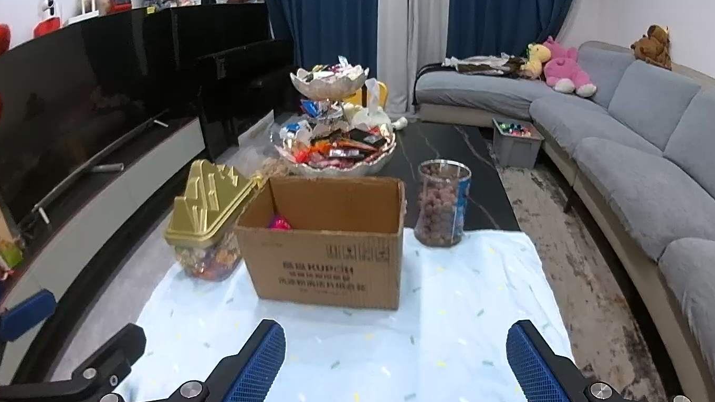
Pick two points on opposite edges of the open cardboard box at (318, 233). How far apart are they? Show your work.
True span ≈ 20.5 cm
Edge pixels: (314, 304), (322, 178)
Span in the image = √((322 - 314)² + (304 - 178)²) = 126 px
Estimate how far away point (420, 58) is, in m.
2.484
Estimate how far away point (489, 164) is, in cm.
92.8
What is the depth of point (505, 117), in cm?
191.8
